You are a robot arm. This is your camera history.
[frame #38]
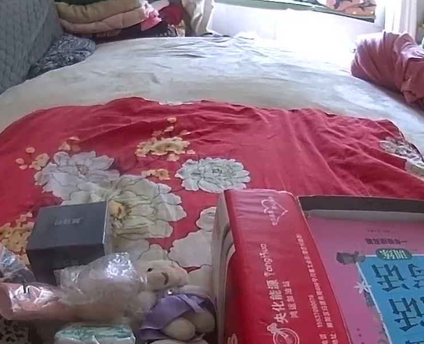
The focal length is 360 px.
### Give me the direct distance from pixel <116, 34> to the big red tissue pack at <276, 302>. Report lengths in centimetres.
Around 190.2 centimetres.

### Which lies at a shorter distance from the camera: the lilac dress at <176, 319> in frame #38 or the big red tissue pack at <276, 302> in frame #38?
I'd say the big red tissue pack.

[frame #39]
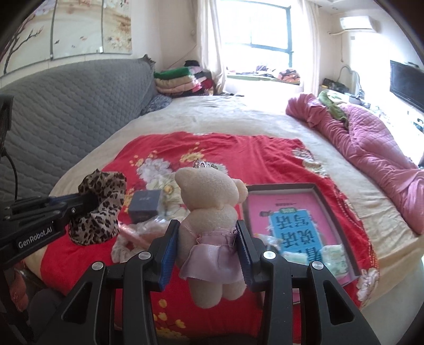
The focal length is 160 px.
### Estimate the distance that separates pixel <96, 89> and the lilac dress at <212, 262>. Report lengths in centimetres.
roughly 117.8 centimetres

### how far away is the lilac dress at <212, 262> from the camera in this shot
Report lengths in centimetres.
The camera is 8.6 centimetres from the lilac dress at <212, 262>.

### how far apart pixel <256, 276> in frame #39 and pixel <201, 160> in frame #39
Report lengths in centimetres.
About 55.1 centimetres, straight-line.

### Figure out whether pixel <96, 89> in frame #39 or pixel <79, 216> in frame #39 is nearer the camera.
That would be pixel <79, 216> in frame #39.

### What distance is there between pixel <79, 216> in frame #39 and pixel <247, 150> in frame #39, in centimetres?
It comes to 61.5 centimetres.

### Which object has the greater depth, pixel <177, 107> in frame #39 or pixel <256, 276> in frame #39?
Pixel <177, 107> in frame #39, it's more distant.

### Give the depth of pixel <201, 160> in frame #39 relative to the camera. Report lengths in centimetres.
Close to 59.9 centimetres.

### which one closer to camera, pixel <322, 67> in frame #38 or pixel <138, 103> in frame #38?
It's pixel <138, 103> in frame #38.

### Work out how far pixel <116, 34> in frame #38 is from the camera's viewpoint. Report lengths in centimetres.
It's about 181.6 centimetres away.

